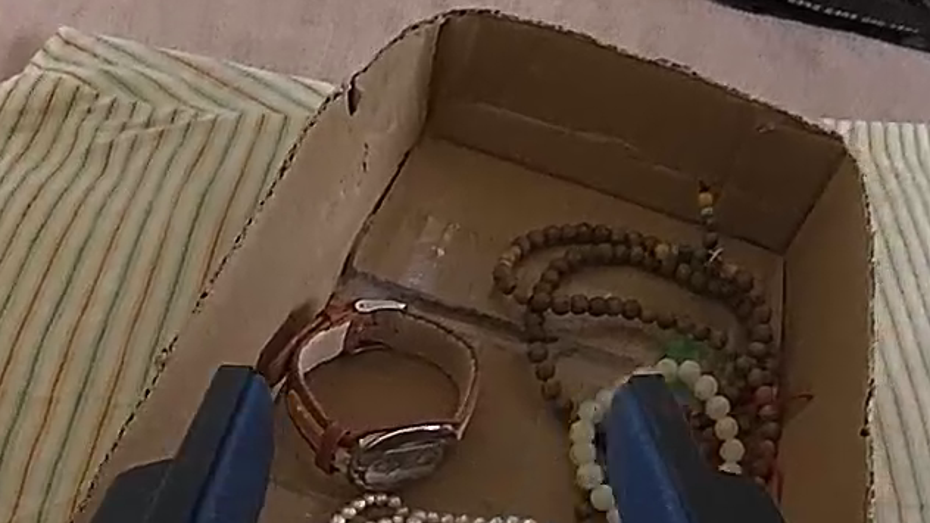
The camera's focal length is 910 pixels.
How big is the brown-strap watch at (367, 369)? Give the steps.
Real size ≈ 5.7 cm
Endpoints: (321, 313), (441, 461)
Size in pixels = √((441 - 321)² + (461 - 313)²) = 191 px
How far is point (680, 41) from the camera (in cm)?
45.0
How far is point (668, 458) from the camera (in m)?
0.090
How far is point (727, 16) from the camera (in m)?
0.473
